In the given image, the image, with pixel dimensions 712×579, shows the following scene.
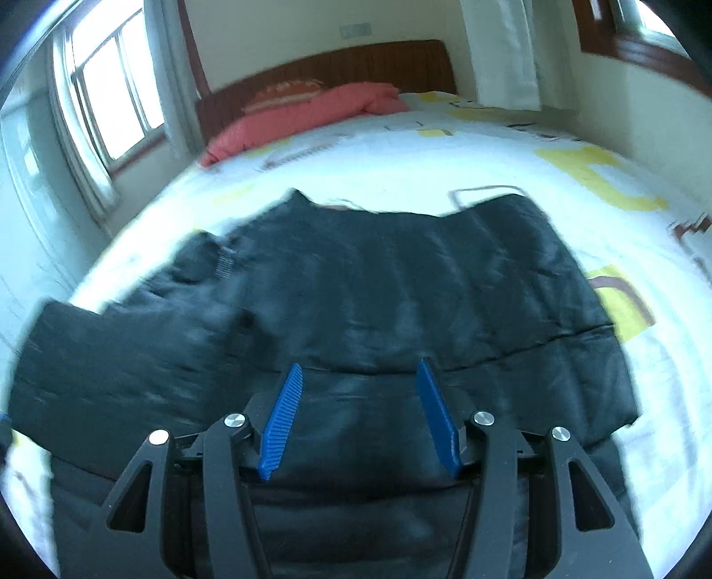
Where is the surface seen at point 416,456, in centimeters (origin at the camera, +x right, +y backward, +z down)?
(3.2, -13.4, 8.8)

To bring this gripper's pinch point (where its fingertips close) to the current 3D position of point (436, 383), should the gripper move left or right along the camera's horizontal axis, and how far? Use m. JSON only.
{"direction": "right", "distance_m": 0.027}

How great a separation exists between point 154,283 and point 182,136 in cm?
153.0

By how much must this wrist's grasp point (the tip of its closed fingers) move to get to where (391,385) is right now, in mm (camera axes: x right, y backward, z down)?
(20, -43, 19)

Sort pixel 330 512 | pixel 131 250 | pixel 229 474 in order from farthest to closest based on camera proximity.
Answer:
pixel 131 250, pixel 330 512, pixel 229 474

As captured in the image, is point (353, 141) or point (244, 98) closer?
point (353, 141)

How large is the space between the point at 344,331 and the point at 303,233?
0.130 metres

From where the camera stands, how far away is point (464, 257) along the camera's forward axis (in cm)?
21.4

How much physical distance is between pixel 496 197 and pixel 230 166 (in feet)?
2.966

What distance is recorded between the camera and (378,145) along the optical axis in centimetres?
55.2

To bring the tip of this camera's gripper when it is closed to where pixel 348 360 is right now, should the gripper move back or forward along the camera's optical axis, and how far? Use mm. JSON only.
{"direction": "forward", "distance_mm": 62}

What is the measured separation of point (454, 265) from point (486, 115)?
0.803 meters

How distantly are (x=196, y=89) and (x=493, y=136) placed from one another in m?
1.696

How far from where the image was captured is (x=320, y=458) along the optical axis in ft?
0.467

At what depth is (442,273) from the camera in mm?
216

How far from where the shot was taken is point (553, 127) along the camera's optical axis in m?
0.509

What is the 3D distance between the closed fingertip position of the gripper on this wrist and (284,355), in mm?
92

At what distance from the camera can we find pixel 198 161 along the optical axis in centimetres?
112.3

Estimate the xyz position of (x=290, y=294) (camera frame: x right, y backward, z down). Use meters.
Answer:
(-0.062, -0.245, -0.005)

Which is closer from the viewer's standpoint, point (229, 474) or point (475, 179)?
point (229, 474)

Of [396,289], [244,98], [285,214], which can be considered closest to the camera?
[396,289]

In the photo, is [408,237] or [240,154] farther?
[240,154]

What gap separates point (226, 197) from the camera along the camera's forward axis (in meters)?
0.552

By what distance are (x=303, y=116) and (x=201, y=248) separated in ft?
2.877

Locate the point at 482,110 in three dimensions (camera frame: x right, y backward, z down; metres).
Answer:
(0.437, -0.733, -0.671)

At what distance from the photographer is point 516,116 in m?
0.619

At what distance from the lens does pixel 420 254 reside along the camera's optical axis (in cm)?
22.6
